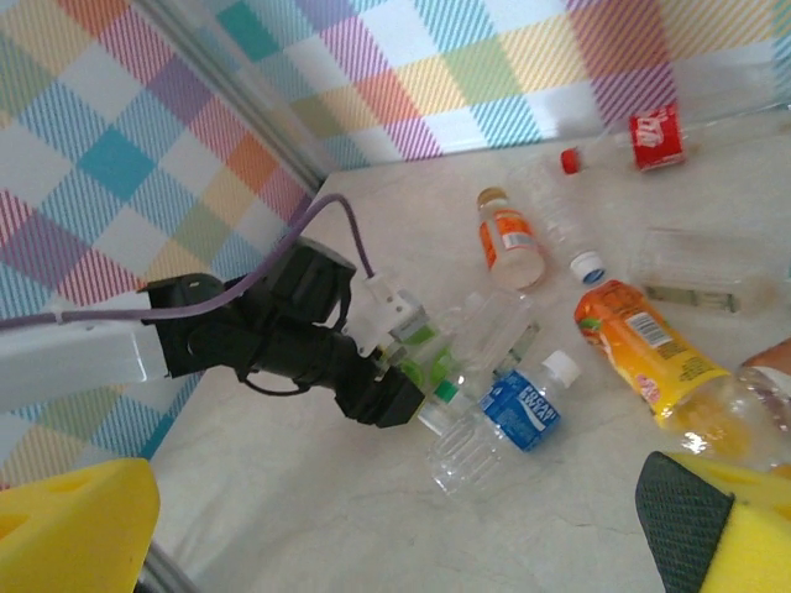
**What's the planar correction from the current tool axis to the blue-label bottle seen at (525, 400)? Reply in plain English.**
The alignment correction needed for the blue-label bottle seen at (525, 400) in gripper coordinates is 0.11 m to the right and 0.19 m down.

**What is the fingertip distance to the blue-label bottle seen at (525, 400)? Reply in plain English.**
About 0.35 m from the blue-label bottle seen at (525, 400).

